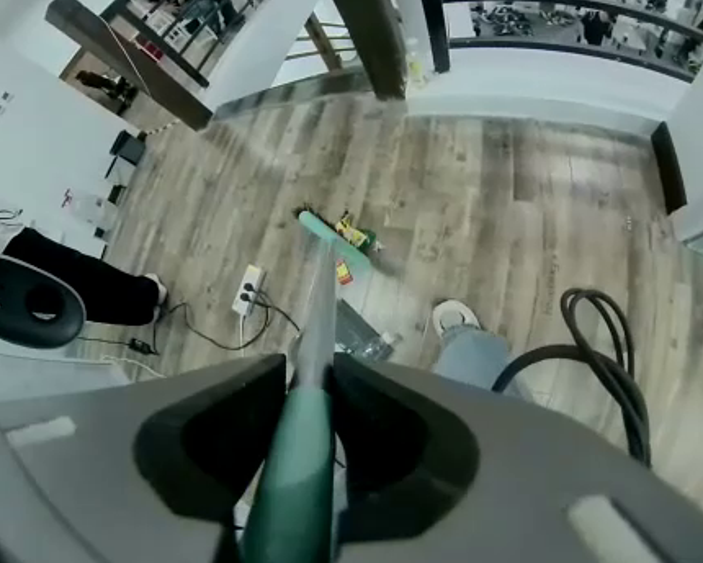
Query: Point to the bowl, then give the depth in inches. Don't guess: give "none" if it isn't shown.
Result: none
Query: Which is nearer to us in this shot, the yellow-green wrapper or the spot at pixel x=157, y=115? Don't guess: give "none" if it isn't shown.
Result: the yellow-green wrapper
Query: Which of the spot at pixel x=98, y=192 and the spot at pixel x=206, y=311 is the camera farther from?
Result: the spot at pixel x=98, y=192
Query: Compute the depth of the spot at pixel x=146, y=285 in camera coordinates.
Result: approx. 44.3 inches
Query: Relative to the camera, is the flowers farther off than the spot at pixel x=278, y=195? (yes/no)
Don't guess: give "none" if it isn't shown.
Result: none
